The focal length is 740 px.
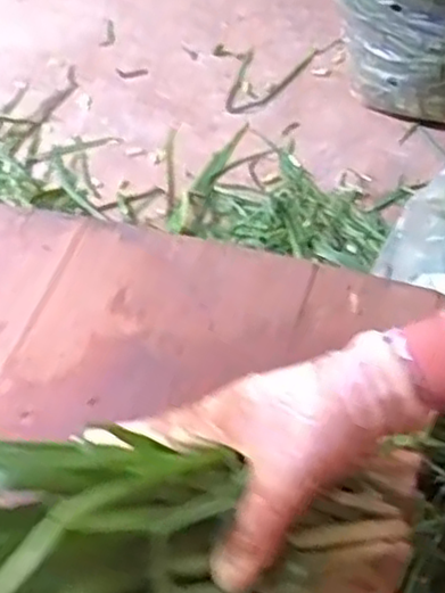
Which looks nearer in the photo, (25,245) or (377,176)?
(25,245)

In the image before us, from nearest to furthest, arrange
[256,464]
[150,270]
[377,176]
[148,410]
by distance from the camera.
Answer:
[256,464], [148,410], [150,270], [377,176]

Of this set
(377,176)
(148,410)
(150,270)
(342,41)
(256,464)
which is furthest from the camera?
(342,41)

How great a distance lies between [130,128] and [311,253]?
45.0 cm

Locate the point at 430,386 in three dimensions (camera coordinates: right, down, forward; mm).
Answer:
(103, 44, 361)

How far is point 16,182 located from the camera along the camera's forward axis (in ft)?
3.818

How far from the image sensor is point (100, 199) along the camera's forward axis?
1171 millimetres

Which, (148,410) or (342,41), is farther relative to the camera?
(342,41)

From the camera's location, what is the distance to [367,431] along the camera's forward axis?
0.356 meters

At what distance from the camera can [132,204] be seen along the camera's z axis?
1.156 m

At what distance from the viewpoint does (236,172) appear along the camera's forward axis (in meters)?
1.161

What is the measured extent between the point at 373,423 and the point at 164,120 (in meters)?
0.980

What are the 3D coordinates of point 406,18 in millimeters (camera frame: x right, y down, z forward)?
(262, -397, 1003)

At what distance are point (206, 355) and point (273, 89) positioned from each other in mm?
782

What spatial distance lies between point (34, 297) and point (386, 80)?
27.73 inches

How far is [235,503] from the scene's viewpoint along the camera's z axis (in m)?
0.363

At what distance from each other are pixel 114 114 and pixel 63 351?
2.511 feet

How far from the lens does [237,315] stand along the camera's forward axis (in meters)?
0.588

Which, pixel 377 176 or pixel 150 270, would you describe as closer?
pixel 150 270

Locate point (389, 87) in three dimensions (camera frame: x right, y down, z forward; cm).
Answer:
(25.9, -32.5, 110.5)

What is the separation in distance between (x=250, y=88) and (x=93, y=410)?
0.825m

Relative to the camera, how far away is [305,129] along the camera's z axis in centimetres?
119.3

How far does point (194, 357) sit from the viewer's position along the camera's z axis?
580 millimetres
